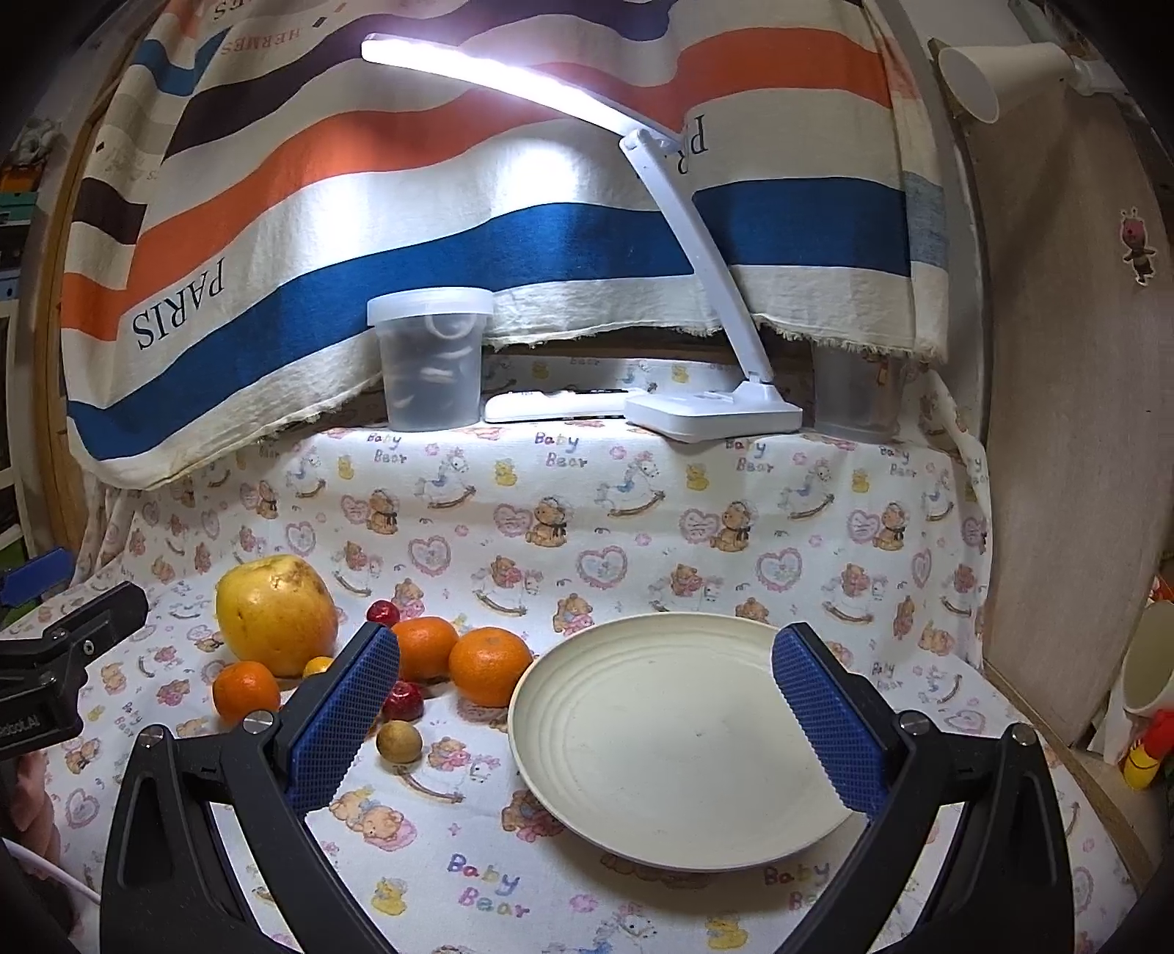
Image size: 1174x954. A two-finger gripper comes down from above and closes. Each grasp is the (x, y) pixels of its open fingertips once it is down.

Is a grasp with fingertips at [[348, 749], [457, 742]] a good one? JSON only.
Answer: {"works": true}

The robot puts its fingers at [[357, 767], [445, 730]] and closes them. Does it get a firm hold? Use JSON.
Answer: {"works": true}

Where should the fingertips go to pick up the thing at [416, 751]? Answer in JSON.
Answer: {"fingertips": [[360, 748], [444, 746]]}

